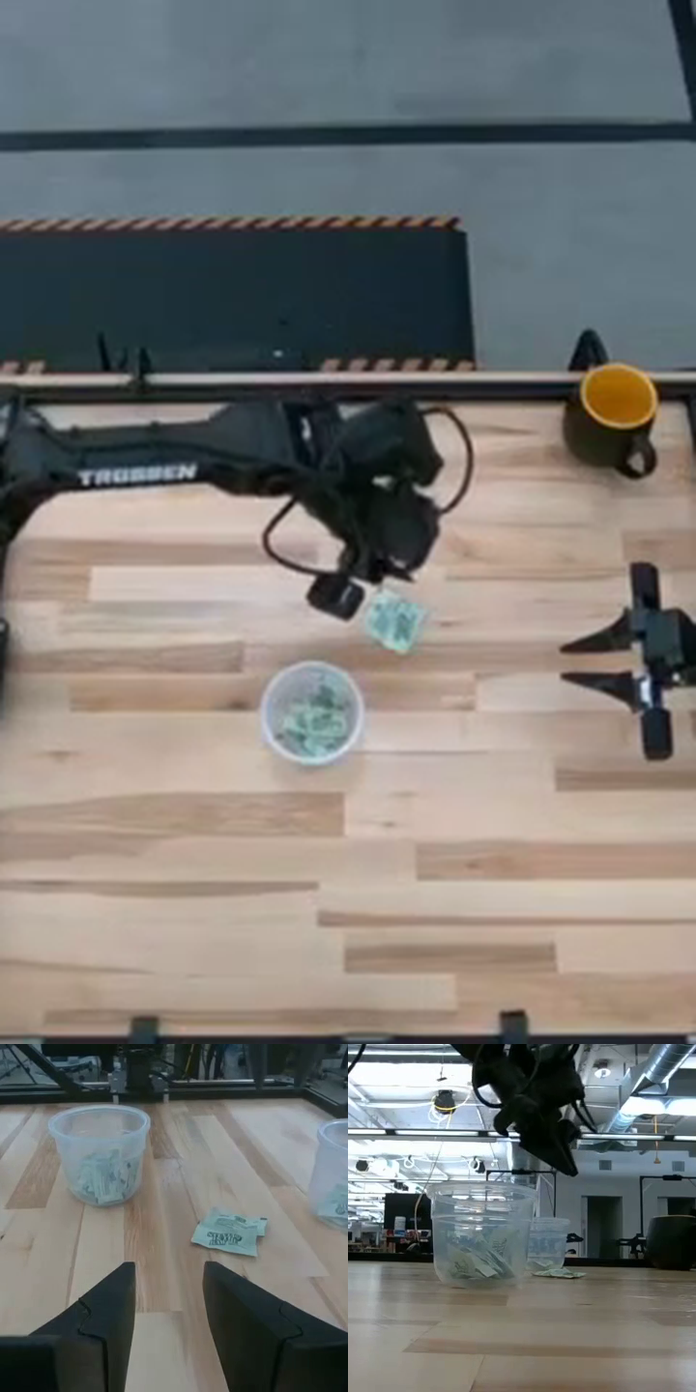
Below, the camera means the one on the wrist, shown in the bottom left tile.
> How far off is the surface at (254, 1309) from the table located at (163, 1257)?
(A) 21.8 cm
(B) 7.9 cm
(C) 13.1 cm
(D) 36.2 cm
(A)
> Depth-wise, how much farther is the surface at (101, 1158) than the surface at (254, 1309)?
(A) 56.8 cm
(B) 22.6 cm
(C) 35.9 cm
(B)
> Looking at this photo, what's the depth of the table located at (163, 1257)?
(A) 47.3 cm
(B) 28.8 cm
(C) 77.8 cm
(B)
